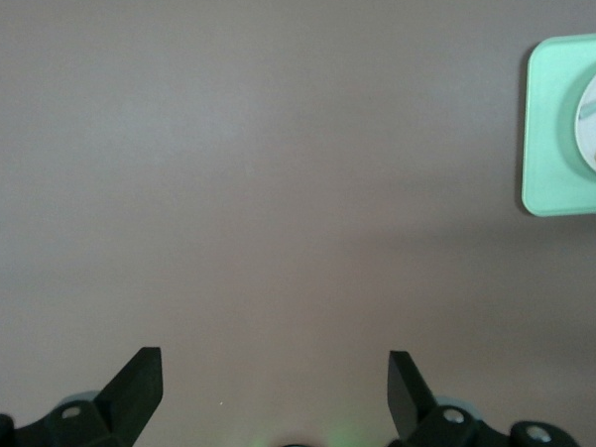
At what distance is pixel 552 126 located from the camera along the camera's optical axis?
0.593 metres

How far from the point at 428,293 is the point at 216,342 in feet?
1.251

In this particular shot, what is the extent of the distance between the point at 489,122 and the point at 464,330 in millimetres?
352

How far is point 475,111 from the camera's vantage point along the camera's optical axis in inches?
23.39

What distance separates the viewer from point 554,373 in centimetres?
67.6

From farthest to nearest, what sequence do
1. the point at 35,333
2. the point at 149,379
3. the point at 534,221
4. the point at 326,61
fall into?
the point at 35,333, the point at 534,221, the point at 326,61, the point at 149,379

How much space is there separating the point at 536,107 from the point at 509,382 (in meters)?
0.474

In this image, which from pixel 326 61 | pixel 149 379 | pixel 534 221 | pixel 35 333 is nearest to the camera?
pixel 149 379

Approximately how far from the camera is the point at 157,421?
720mm

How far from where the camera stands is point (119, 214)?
2.106ft

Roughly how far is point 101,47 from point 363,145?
43.3 cm

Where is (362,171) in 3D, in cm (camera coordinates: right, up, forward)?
(10.3, 8.3, 61.8)

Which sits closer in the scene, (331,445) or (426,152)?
(426,152)

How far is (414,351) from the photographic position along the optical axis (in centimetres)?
67.6

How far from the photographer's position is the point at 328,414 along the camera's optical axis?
70.5 cm

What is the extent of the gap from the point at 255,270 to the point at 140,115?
0.311 m

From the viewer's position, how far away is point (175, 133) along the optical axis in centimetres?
61.3

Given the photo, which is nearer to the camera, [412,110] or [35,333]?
[412,110]

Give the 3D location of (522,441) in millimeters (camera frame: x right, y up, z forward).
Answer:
(55, -53, 93)

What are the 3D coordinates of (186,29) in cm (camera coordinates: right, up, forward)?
(-16.8, 29.5, 58.2)

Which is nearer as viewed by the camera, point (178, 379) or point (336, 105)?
point (336, 105)

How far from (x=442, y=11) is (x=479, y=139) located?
199 millimetres

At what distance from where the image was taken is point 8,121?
61.7 cm
